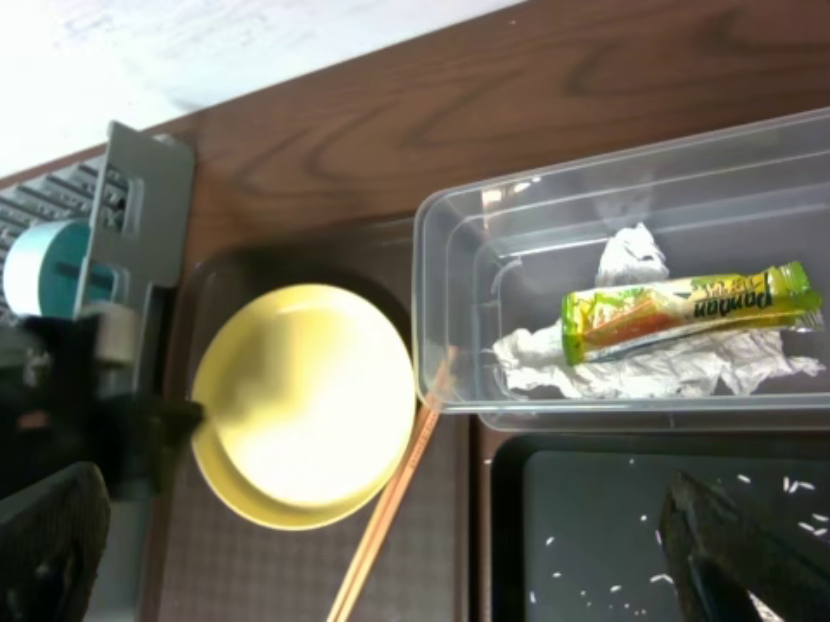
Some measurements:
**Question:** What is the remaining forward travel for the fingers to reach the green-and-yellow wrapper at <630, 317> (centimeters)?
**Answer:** 22.8 cm

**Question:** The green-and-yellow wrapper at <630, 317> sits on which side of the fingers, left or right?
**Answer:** Right

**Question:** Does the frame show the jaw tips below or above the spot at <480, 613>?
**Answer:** Above

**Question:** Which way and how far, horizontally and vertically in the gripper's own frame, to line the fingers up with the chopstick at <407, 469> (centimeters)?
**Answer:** 2.0 cm to the right, 20.4 cm down

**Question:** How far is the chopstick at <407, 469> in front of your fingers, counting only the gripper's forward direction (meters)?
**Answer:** 0.250 m

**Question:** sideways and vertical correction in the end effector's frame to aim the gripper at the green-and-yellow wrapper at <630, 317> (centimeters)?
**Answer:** 14.8 cm to the right, 7.0 cm down

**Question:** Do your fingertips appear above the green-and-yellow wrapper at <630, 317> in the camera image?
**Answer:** No

